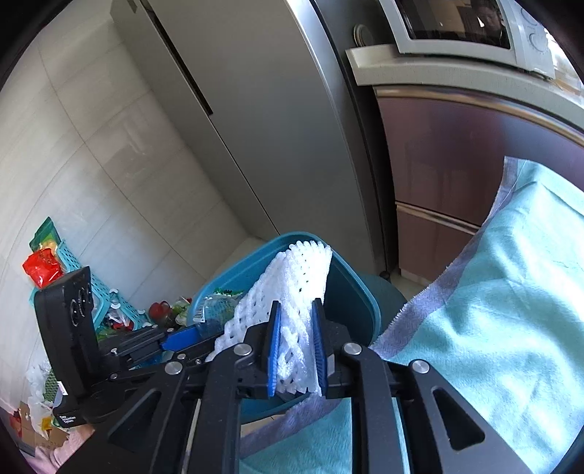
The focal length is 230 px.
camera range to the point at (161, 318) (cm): 106
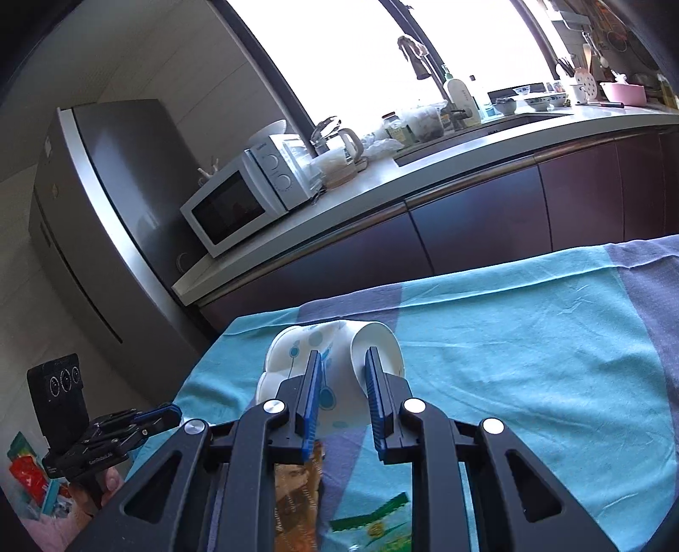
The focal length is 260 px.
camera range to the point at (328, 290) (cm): 67
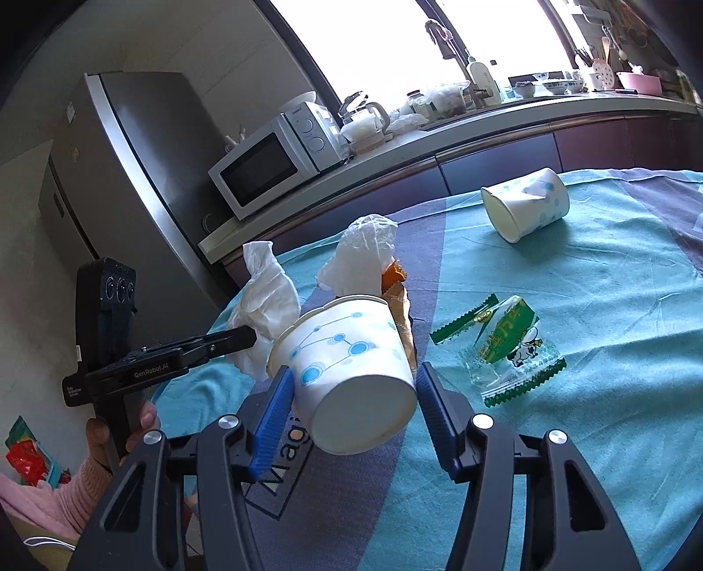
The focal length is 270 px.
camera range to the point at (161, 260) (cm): 72
